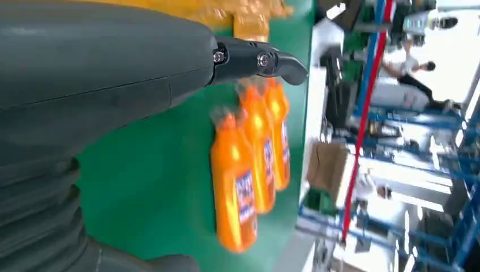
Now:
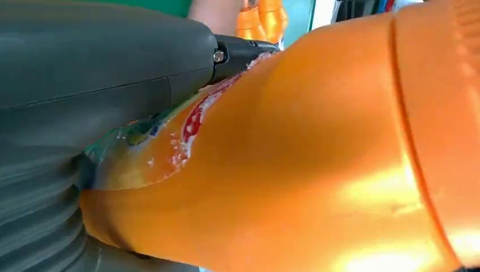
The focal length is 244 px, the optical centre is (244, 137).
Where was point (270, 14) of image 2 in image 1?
[274, 101]
